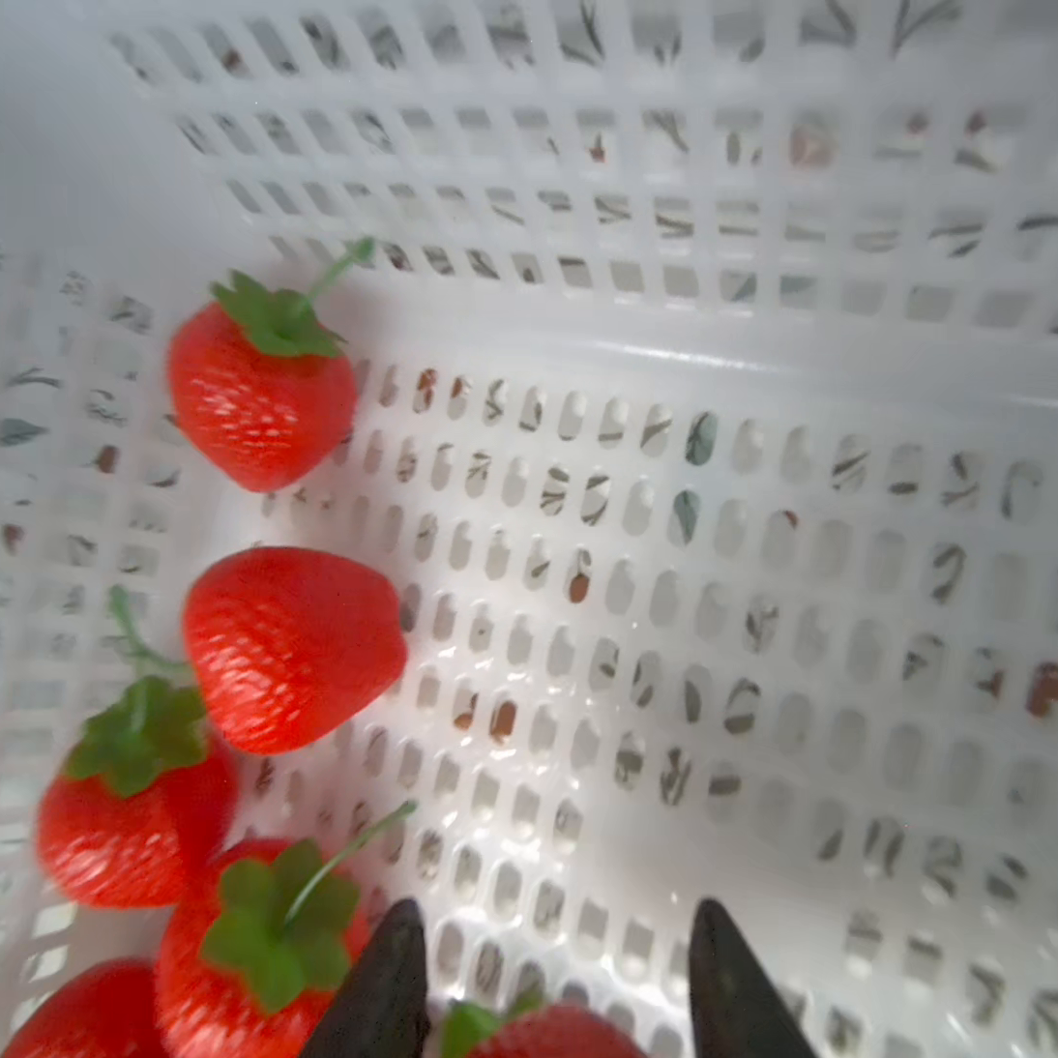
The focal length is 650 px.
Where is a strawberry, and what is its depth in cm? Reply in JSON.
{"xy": [293, 614], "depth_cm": 12.4}
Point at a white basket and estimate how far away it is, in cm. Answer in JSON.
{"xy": [944, 365], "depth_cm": 11.6}
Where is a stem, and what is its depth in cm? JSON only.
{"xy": [409, 808], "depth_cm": 14.6}
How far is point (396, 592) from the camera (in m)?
0.153
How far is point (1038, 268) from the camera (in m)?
0.095
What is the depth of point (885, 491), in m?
0.119
